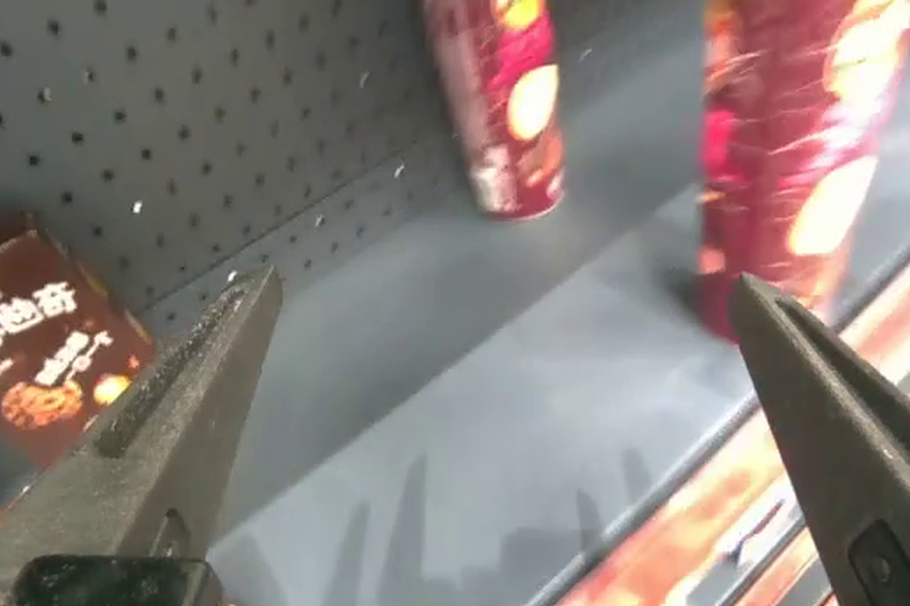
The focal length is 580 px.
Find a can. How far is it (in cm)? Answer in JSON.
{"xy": [491, 34], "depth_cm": 34.3}
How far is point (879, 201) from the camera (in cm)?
37.7
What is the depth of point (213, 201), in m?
0.380
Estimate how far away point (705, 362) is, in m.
0.324
